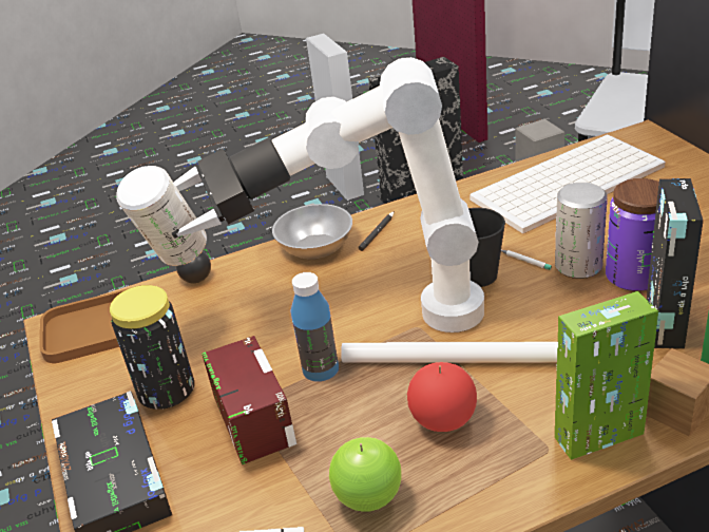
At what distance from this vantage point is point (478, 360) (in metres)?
1.074

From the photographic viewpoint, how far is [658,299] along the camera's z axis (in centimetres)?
103.7

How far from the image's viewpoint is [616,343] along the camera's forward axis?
34.08 inches

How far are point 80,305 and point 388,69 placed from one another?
0.590m

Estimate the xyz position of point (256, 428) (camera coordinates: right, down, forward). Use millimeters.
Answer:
(-109, 181, 970)

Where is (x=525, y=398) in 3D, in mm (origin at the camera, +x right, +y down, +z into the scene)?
(204, 158, 1028)

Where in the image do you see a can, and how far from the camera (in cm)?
(160, 214), 101.0 cm

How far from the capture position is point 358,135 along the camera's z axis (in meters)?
1.024

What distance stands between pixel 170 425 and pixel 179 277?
0.952 ft

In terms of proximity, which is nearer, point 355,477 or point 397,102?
point 355,477

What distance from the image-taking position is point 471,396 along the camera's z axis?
3.171ft

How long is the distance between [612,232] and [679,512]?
1.014 metres

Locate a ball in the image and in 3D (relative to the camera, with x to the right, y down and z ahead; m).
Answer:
(195, 269), at (-0.232, 0.005, 1.265)

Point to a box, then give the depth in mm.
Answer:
(604, 374), 885 mm

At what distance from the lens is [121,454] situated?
0.975m

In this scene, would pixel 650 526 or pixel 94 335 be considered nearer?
pixel 94 335

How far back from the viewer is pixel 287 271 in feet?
4.251

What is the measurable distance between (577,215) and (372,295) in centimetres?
30.2

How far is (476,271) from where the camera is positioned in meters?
1.193

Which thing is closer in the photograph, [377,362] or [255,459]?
[255,459]
